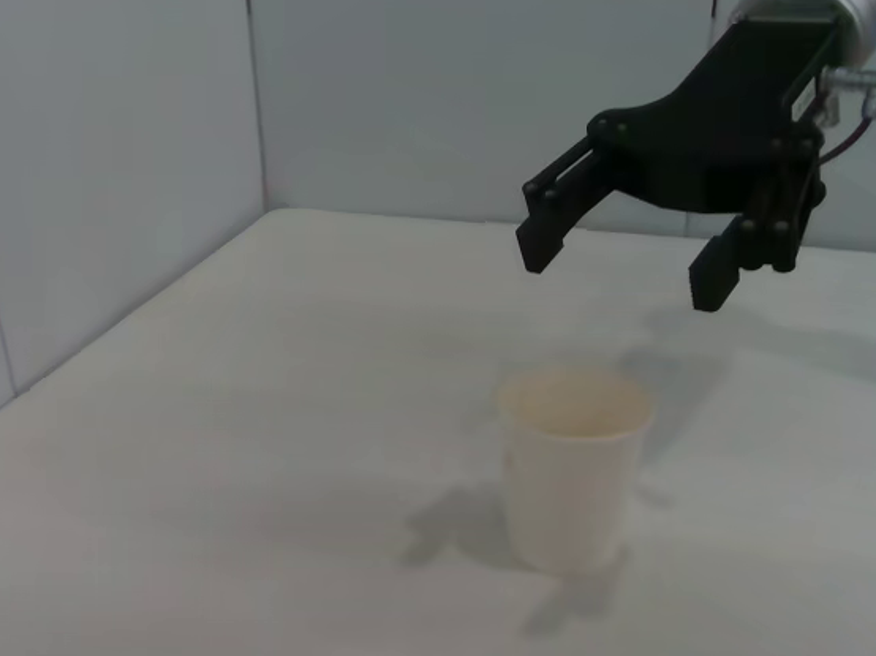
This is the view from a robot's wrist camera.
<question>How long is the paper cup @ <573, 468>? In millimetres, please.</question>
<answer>around 99 millimeters</answer>
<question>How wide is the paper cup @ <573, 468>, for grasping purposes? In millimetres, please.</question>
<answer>around 60 millimeters</answer>
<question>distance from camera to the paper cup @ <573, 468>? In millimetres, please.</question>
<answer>around 421 millimeters</answer>
